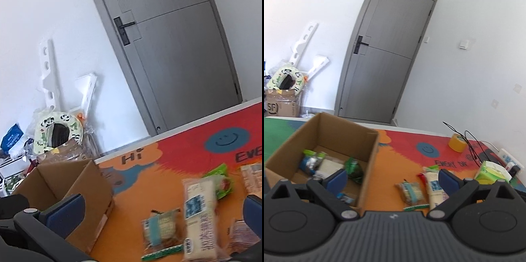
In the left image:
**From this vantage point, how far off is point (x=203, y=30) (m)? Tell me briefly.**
Estimated at 1.816 metres.

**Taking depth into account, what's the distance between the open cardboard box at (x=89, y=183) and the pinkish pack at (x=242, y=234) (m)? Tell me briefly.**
Around 0.239 metres, point to point.

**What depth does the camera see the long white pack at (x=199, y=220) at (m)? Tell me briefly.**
Depth: 0.280 metres.

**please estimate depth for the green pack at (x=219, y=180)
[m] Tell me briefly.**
0.337 metres from the camera.

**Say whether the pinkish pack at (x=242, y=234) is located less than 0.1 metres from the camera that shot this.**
Nope.

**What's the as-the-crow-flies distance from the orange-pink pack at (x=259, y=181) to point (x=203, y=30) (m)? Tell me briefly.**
Estimated: 1.785 metres.

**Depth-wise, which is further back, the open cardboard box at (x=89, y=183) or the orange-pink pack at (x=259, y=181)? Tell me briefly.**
Probably the open cardboard box.

